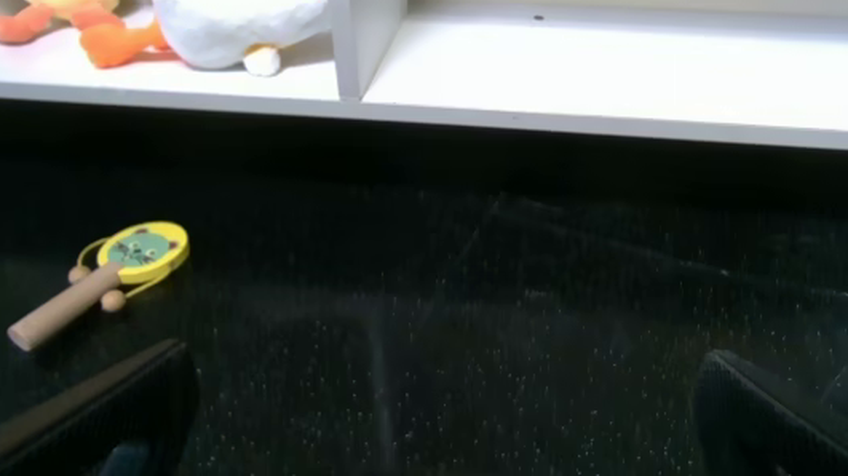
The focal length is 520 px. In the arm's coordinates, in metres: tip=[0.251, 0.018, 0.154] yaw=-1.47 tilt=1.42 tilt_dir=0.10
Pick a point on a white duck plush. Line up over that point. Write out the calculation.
White duck plush: at (237, 7)
Going straight down, the gripper lands: below the image
Gap right in the image ≈ -0.129 m
Gap up in the image ≈ 0.248 m
Image right, in the arm's axes = (cos(yaw), sin(yaw)) = (cos(-1.47), sin(-1.47)) = (0.101, -0.995)
Image up, in the arm's axes = (-sin(yaw), cos(yaw)) = (0.995, 0.101)
Move = gap right · image right + gap up · image up = -0.129 · (0.101, -0.995) + 0.248 · (0.995, 0.101) = (0.234, 0.153) m
New position = tip + move = (0.251, 0.018) + (0.234, 0.153) = (0.485, 0.171) m
Distance to move = √(0.234² + 0.153²) = 0.280 m
Lined up already (within 0.02 m)? 0.280 ≥ 0.02, so no
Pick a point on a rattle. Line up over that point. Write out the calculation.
Rattle: at (146, 251)
Going straight down, the gripper lands: below the image
Gap right in the image ≈ -0.189 m
Gap up in the image ≈ 0.169 m
Image right, in the arm's axes = (cos(yaw), sin(yaw)) = (cos(-1.47), sin(-1.47)) = (0.101, -0.995)
Image up, in the arm's axes = (-sin(yaw), cos(yaw)) = (0.995, 0.101)
Move = gap right · image right + gap up · image up = -0.189 · (0.101, -0.995) + 0.169 · (0.995, 0.101) = (0.149, 0.205) m
New position = tip + move = (0.251, 0.018) + (0.149, 0.205) = (0.400, 0.223) m
Distance to move = √(0.149² + 0.205²) = 0.253 m
Lined up already (within 0.02 m)? 0.253 ≥ 0.02, so no
